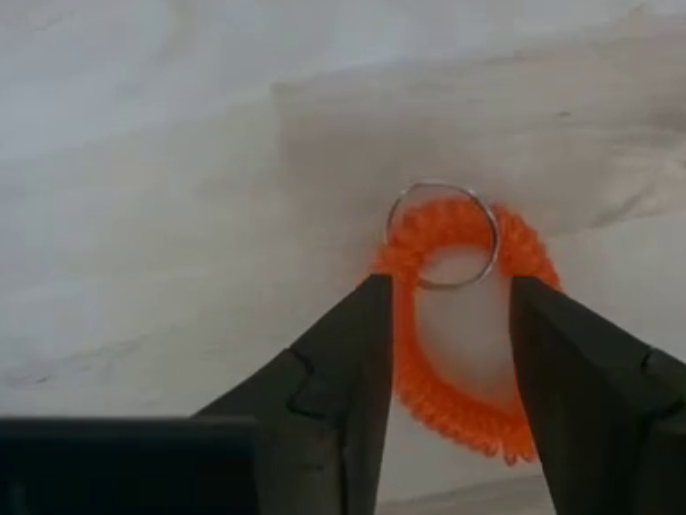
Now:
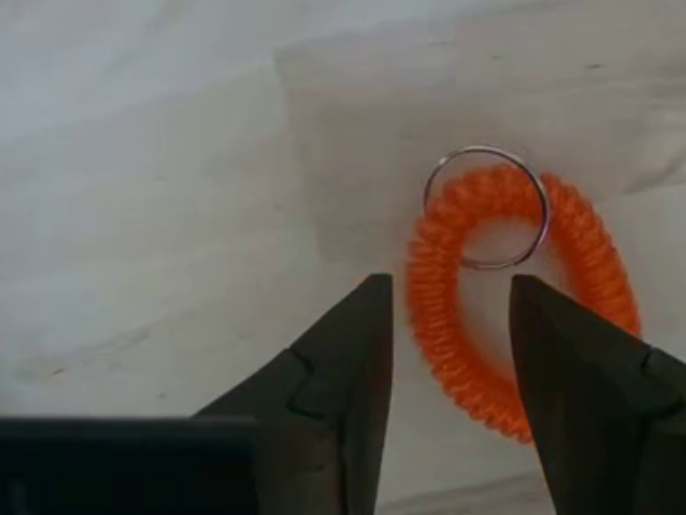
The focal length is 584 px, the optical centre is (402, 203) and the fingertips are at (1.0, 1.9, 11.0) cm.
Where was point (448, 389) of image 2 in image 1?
[406, 401]
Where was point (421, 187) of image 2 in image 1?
[385, 217]
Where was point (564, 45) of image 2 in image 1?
[531, 94]
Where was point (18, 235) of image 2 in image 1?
[12, 247]
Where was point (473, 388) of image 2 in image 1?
[428, 400]
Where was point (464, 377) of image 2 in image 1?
[419, 390]
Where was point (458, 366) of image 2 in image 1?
[414, 380]
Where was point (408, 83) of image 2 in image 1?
[386, 121]
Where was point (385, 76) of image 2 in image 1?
[367, 113]
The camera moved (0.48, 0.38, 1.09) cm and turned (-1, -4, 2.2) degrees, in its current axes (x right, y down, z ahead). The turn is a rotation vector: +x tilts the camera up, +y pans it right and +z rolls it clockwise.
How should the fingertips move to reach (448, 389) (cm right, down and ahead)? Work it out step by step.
In image 1: (406, 401)
Lens distortion: small
Without the rotation = (406, 401) rotated by (1, 4, -2.2) degrees = (454, 389)
Disparity in x = 454 - 448 = 6 px, too small to triangulate
Depth by eye ~ 11.9 cm
Right of the camera = (x - centre x) * depth / focal length = (448 - 402) * 11.9 / 584 = 0.9 cm
Down from the camera = (y - centre y) * depth / focal length = (389 - 203) * 11.9 / 584 = 3.8 cm
Offset = (right, down, depth) - fingertips = (0.9, 3.8, 11.9) - (1.0, 1.9, 11.0) = (-0.1, 1.9, 0.9) cm
Between the fingers? no
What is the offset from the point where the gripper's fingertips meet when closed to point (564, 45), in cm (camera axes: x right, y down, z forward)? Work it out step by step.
In image 1: (531, 94)
Lens distortion: small
Without the rotation = (531, 94) rotated by (1, 4, -2.2) degrees = (570, 76)
Disparity in y = 76 - 45 = 31 px
Pixels from centre = 76 - 203 = -127 px
Depth = (focal length * move down - pixels from centre * move ahead) / disparity = (584 * 0.38 - (-127) * 1.09) / 31 = (221.92 - (-138.43)) / 31 = 360.35 / 31 = 11.6 cm
Right of the camera = (x - centre x) * depth / focal length = (564 - 402) * 11.6 / 584 = 3.2 cm
Down from the camera = (y - centre y) * depth / focal length = (45 - 203) * 11.6 / 584 = -3.1 cm
Offset = (right, down, depth) - fingertips = (3.2, -3.1, 11.6) - (1.0, 1.9, 11.0) = (2.2, -5.0, 0.6) cm
Between the fingers? no
